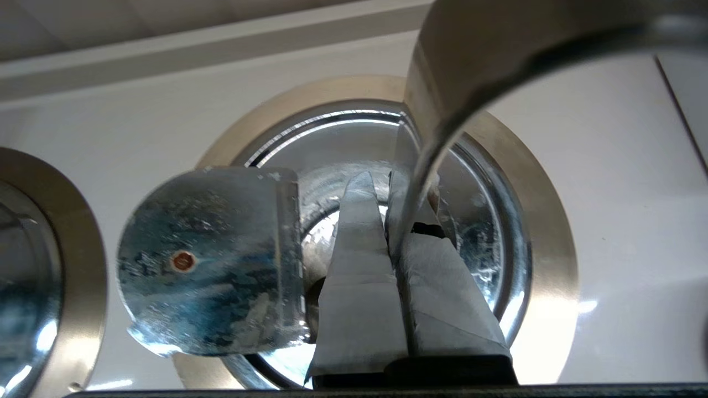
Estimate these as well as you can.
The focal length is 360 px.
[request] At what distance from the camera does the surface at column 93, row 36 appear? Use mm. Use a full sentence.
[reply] The camera is separated from the surface at column 93, row 36 by 299mm.
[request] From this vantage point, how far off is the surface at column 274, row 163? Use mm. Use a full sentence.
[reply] The surface at column 274, row 163 is at a depth of 280mm.
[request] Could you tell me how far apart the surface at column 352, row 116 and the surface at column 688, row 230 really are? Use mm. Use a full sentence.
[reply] The 3D distance between the surface at column 352, row 116 and the surface at column 688, row 230 comes to 262mm.
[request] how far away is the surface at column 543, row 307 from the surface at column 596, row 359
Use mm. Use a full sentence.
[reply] The Euclidean distance from the surface at column 596, row 359 to the surface at column 543, row 307 measures 47mm.
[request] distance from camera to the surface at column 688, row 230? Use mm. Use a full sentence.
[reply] Relative to the camera, the surface at column 688, row 230 sits at a depth of 256mm.
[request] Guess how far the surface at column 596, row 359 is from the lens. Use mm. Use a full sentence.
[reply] From the lens, the surface at column 596, row 359 is about 244mm away.
